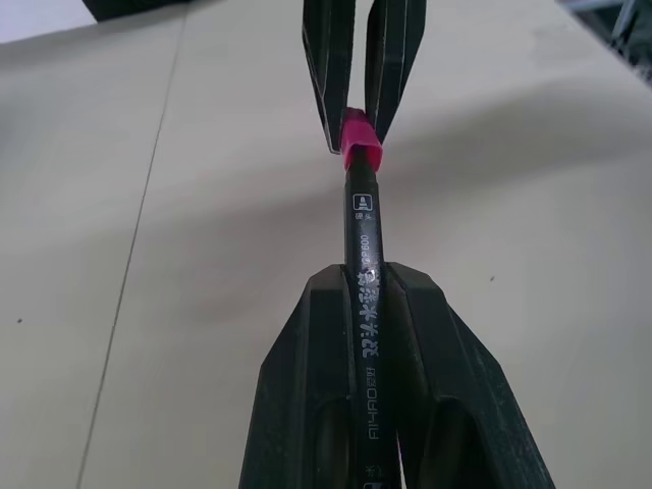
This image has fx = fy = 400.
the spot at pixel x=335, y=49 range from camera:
122 millimeters
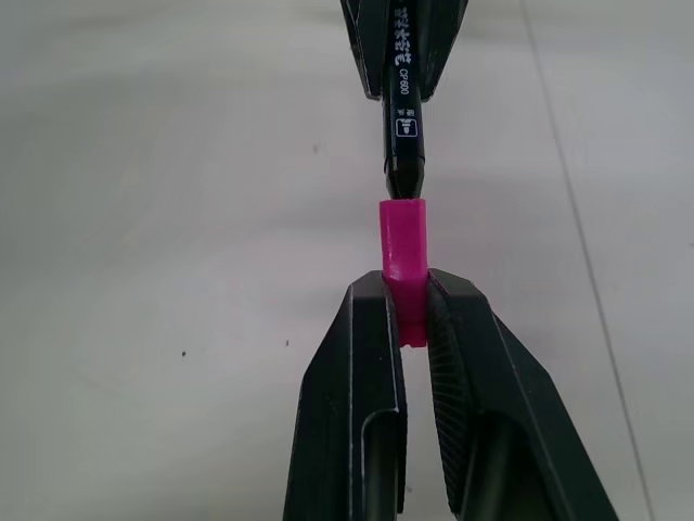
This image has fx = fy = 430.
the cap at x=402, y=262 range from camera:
95 millimeters
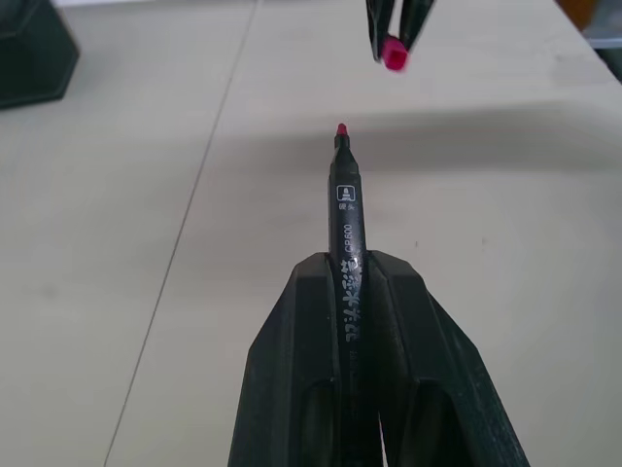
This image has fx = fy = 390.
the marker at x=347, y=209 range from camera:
100 millimeters
